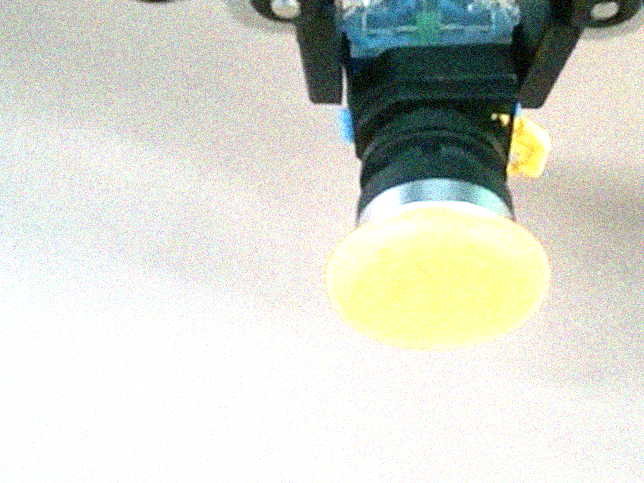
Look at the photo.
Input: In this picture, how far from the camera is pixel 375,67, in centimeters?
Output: About 14.4 cm.
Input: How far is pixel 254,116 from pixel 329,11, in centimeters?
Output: About 16.3 cm.
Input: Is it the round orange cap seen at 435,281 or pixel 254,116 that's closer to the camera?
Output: The round orange cap seen at 435,281.
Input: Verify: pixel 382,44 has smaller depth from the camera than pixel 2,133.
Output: Yep.
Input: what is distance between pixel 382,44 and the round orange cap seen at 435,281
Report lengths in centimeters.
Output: About 5.3 cm.
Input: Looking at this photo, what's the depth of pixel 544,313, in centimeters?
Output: About 24.9 cm.
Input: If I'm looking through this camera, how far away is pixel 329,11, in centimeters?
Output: About 12.8 cm.
